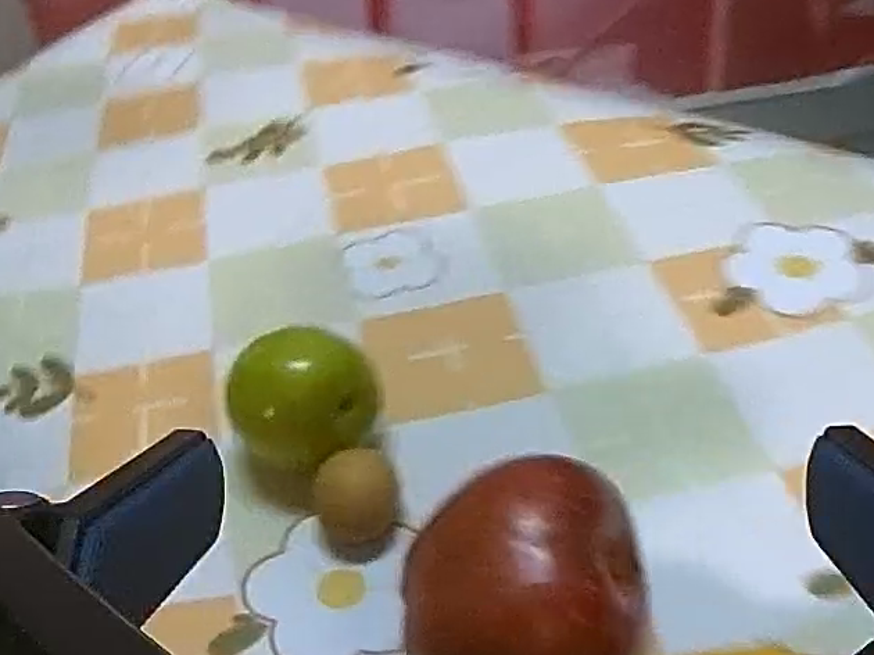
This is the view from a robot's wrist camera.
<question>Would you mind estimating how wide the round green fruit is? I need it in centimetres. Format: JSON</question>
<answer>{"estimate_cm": 4.5}</answer>
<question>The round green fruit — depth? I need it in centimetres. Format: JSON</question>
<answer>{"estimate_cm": 29.3}</answer>
